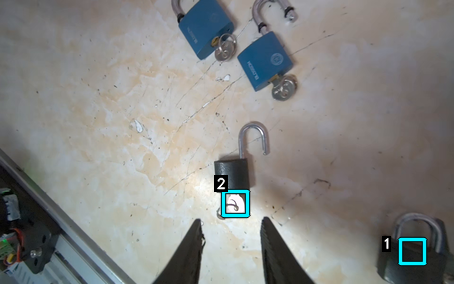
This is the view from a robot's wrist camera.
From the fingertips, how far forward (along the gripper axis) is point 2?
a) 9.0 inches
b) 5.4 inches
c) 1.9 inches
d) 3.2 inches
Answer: c)
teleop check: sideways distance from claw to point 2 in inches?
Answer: Right 0.3 inches
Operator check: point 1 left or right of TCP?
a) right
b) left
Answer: a)
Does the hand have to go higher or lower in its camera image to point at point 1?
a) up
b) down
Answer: b)
